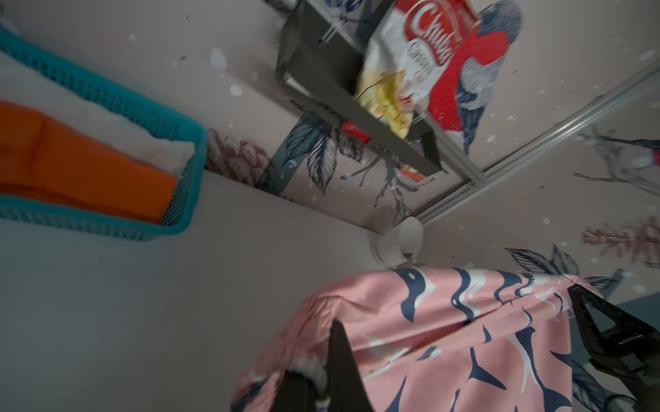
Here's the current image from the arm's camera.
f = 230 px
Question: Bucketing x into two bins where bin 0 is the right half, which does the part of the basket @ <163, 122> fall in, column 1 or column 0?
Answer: column 1

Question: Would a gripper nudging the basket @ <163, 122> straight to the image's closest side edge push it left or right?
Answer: left

